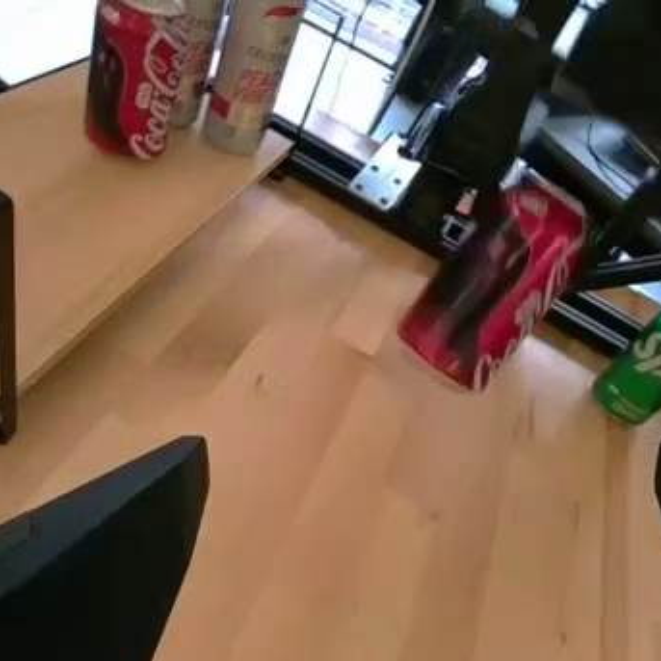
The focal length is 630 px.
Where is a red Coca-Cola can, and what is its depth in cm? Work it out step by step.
Position in the image: (137, 60)
Edges: (88, 69), (180, 82)
Size in pixels = √((180 - 88)² + (82 - 69)²) = 93 px
Actual size ≈ 6.7 cm
Distance = focal length × actual size / size in pixels = 630 × 6.7 / 93 = 45.4 cm
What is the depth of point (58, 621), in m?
0.066
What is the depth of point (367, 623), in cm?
38.5
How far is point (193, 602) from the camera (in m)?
0.352
